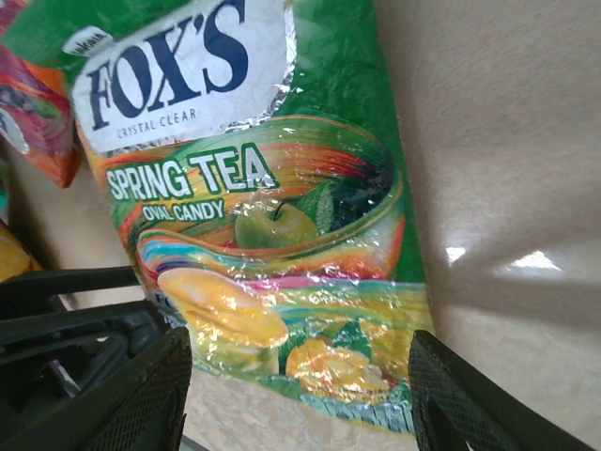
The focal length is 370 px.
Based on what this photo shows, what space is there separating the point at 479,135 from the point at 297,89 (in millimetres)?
41

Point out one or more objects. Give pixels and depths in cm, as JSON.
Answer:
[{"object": "red packet", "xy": [33, 122], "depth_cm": 16.7}]

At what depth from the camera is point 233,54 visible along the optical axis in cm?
8.7

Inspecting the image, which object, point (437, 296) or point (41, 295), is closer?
point (437, 296)

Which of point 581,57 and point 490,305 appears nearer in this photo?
point 581,57

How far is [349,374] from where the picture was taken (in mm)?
106

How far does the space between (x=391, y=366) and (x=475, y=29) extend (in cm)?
8.3

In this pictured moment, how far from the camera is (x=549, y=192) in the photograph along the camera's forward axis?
7.7 cm

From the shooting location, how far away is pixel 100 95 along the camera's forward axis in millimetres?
117

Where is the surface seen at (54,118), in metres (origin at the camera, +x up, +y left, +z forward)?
(0.047, 0.110, 0.166)

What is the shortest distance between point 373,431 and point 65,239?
0.251 meters

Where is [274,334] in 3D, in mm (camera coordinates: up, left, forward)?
(-34, 7, 113)

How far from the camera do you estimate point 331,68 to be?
0.258 feet

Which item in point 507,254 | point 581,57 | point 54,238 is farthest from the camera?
point 54,238

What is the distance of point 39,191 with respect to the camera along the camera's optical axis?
0.262 m

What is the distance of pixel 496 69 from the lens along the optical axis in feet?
0.240

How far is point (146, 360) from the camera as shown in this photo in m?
0.074

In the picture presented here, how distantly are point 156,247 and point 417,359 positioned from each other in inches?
3.44
